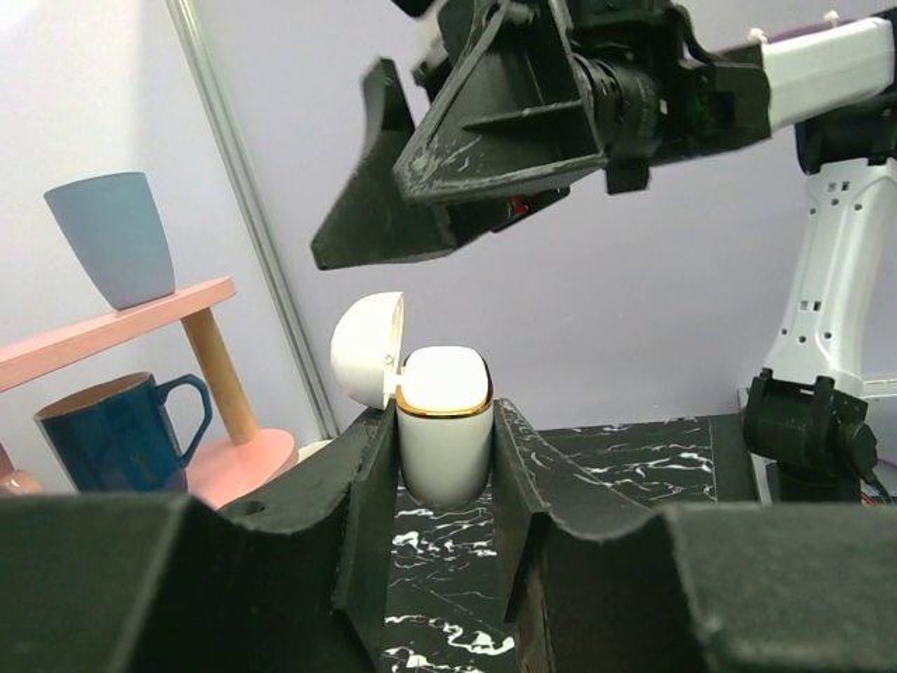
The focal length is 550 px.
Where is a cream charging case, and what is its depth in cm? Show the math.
Location: (440, 389)
Endpoints: (364, 299), (484, 485)
Span in pixels = sqrt((484 - 364)**2 + (485 - 299)**2) = 221 px
Physical span ~ 5.7 cm
Distance from the camera = focal length * physical span / span in pixels = 550 * 5.7 / 221 = 14.2 cm
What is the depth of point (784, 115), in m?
0.353
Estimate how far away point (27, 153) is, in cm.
65.9
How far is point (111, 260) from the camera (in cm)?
44.8
